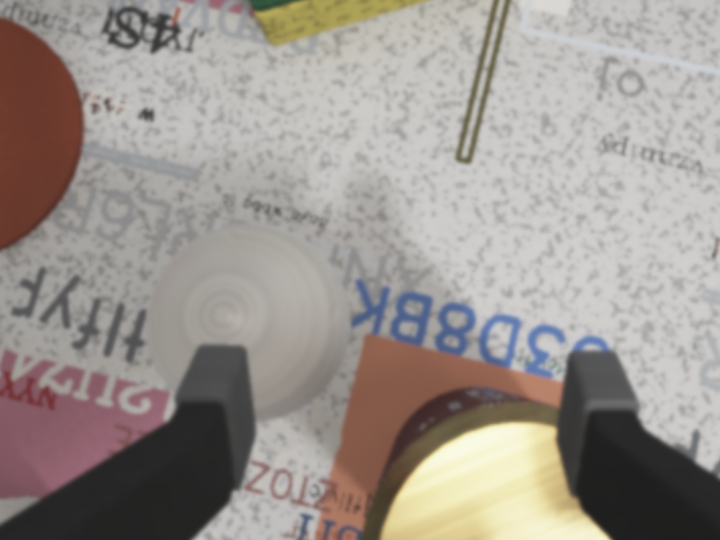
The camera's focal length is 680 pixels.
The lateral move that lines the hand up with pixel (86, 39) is 13 centimetres to the left.
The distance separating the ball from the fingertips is 8 centimetres.
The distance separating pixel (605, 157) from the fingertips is 17 centimetres.
